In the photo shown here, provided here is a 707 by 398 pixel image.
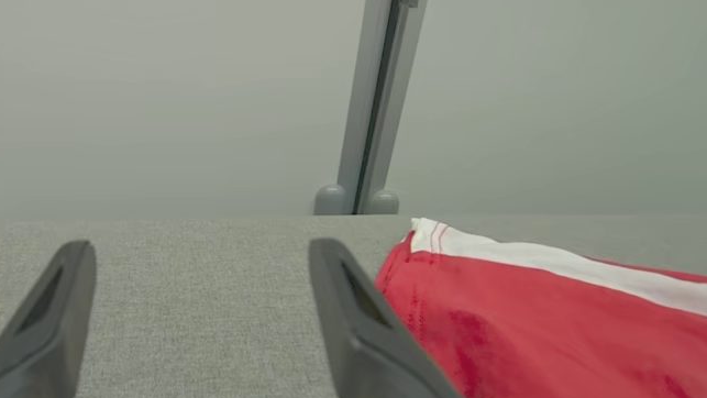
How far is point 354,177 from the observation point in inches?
29.60

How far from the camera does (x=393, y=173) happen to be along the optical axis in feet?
2.447

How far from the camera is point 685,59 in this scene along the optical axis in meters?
0.764

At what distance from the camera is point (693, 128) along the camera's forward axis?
32.25 inches

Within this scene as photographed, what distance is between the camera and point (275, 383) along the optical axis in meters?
0.244

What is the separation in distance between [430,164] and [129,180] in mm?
394

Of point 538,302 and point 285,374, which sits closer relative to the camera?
point 285,374

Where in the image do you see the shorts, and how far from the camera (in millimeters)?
[656, 367], 266 millimeters

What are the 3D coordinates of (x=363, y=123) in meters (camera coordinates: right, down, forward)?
(0.011, -0.095, 0.715)

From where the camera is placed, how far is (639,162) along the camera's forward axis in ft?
2.708

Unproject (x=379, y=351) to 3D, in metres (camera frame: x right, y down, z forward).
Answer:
(0.004, 0.022, 0.079)

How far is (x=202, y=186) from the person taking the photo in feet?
2.271

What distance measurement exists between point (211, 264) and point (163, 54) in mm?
367

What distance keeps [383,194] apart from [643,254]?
1.224 ft

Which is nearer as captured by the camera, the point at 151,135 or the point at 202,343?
the point at 202,343

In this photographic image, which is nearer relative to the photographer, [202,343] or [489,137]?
[202,343]

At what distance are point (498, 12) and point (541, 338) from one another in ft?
1.633

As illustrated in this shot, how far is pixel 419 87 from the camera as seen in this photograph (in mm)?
694
